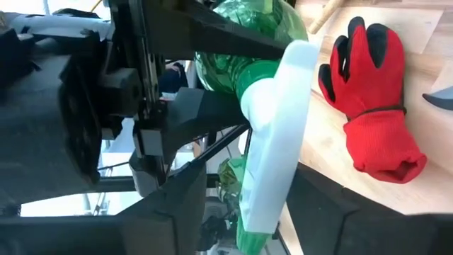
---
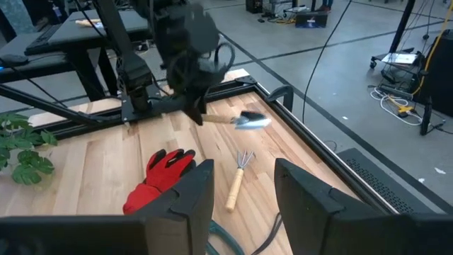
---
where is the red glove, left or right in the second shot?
left
